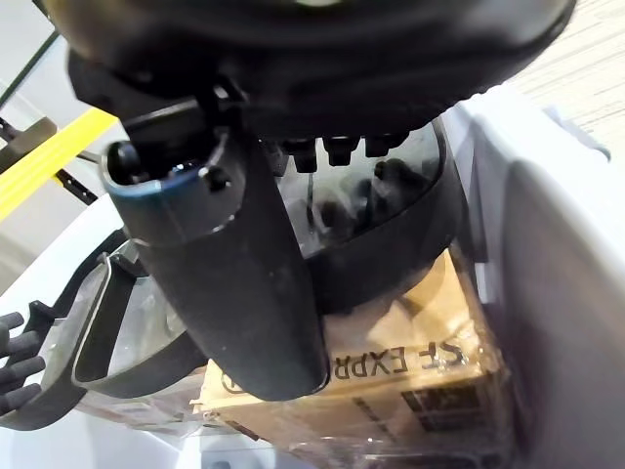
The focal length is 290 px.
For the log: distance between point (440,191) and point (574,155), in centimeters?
Estimated: 3.8 cm.
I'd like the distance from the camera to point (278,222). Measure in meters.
I'd estimate 0.068 m.
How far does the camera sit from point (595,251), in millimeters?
Its depth is about 76 mm.
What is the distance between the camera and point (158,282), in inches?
Maybe 2.5 in.
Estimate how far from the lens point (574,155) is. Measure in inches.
I'd estimate 3.5 in.
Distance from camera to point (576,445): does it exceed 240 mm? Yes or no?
No
